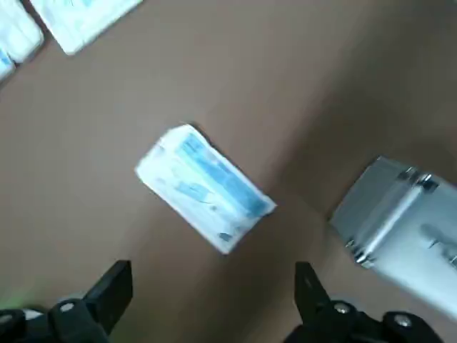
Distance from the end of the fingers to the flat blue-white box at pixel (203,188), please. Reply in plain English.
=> The fingertips are 0.363 m from the flat blue-white box at pixel (203,188).
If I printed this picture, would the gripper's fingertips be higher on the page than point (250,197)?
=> No.
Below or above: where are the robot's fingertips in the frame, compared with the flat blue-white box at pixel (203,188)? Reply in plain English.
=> The robot's fingertips appear below the flat blue-white box at pixel (203,188) in the frame.
